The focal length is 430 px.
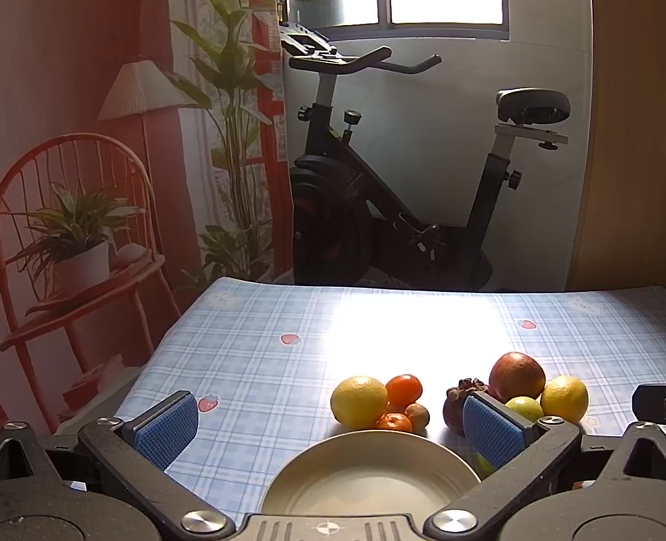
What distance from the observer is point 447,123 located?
1348mm

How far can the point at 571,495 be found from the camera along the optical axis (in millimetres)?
59

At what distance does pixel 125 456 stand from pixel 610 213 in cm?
84.3

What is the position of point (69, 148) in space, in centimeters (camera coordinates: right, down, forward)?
(-52.1, -25.1, 70.8)

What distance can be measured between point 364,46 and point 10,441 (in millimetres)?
1585

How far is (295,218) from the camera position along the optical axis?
1.432 metres

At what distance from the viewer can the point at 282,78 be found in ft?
3.860

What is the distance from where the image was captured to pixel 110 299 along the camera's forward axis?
2.842 ft

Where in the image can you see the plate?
(366,479)

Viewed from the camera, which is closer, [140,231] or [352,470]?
[352,470]

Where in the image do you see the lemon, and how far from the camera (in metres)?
(359,401), 0.410 metres

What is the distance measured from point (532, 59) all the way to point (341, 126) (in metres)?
0.661

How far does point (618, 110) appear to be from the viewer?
60.1cm

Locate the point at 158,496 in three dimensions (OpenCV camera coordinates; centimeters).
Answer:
(-3.1, 4.0, 6.4)

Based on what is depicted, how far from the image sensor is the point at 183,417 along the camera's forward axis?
0.402 feet

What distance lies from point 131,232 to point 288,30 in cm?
81.4

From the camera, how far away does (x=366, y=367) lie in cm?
52.3

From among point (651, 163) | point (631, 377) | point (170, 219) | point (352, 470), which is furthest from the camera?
point (170, 219)

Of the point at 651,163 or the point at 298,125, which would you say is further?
the point at 298,125
